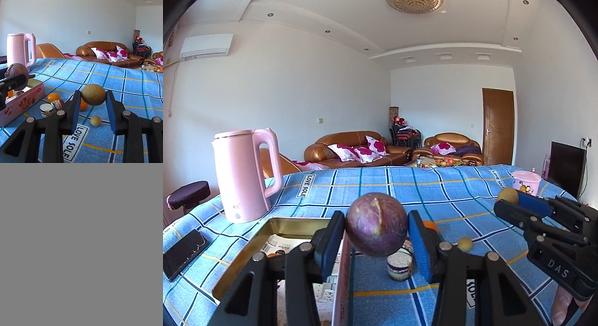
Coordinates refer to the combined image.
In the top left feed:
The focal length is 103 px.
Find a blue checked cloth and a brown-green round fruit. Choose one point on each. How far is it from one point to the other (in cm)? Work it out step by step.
Blue checked cloth: pixel (141, 85), depth ≈ 37.6 cm
Brown-green round fruit: pixel (93, 97), depth ≈ 10.9 cm
Offset in the image plane ≈ 20.2 cm
Depth offset = 37.6 - 10.9 = 26.7 cm
Total distance = √(offset in the image plane² + depth offset²) = √(20.2² + 26.7²) = 33.5 cm
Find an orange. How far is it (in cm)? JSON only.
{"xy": [53, 97], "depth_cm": 25.8}
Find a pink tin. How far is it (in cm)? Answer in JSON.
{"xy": [24, 102], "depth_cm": 21.7}
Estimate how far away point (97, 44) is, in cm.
287.3
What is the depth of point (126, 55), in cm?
313.3
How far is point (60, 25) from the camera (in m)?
2.327
